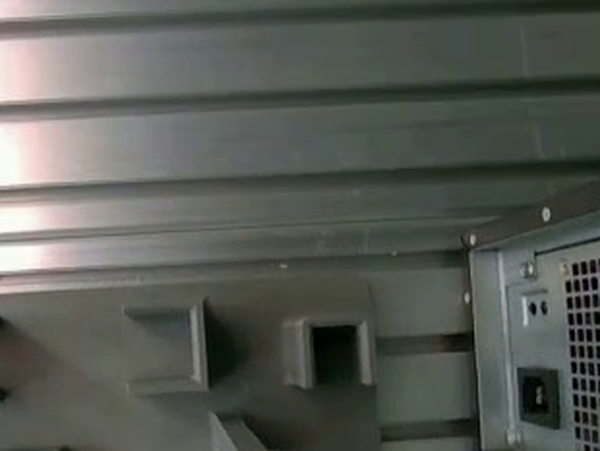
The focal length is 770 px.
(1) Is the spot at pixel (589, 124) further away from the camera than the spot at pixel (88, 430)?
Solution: Yes
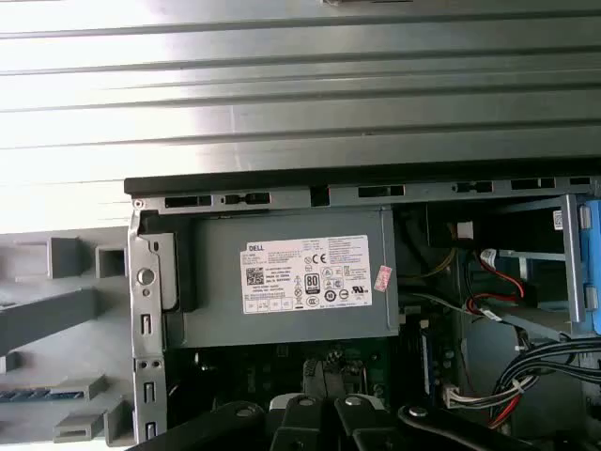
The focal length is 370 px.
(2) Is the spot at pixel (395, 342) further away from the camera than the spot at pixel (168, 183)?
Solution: Yes
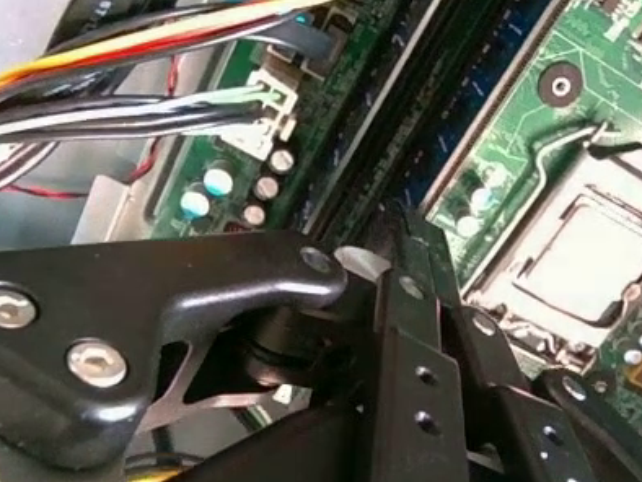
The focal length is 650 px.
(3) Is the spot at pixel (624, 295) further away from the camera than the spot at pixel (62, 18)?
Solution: Yes
